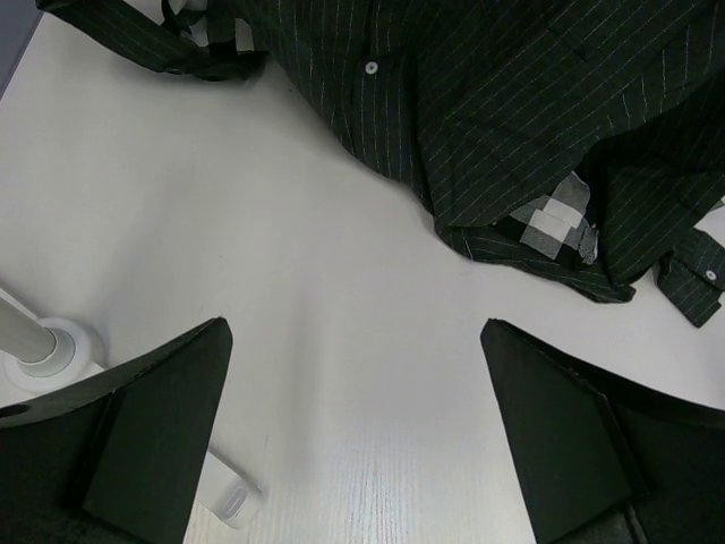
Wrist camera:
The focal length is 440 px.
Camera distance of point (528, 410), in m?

0.114m.

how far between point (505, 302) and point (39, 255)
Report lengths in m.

0.417m.

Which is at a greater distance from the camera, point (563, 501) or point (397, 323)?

Point (397, 323).

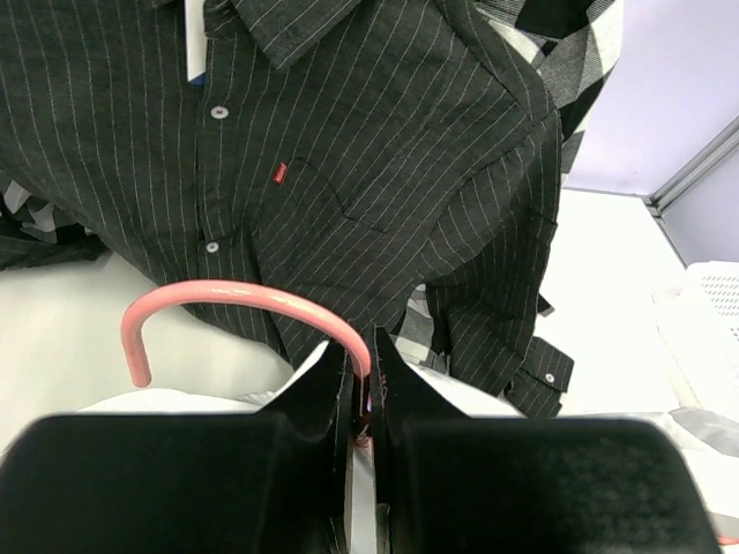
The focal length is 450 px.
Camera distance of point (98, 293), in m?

0.470m.

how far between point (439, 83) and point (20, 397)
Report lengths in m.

0.439m.

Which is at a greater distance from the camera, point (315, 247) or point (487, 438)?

Point (315, 247).

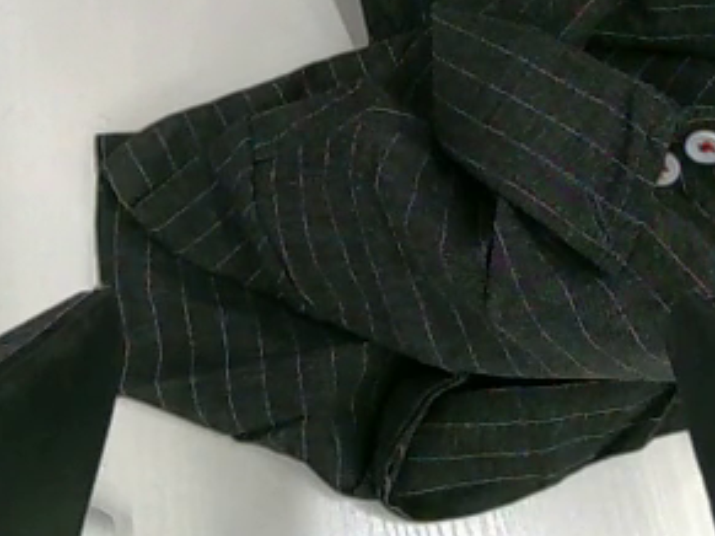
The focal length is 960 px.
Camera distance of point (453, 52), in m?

0.297m.

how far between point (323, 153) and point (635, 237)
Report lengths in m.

0.099m.

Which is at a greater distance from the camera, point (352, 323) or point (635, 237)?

Point (352, 323).

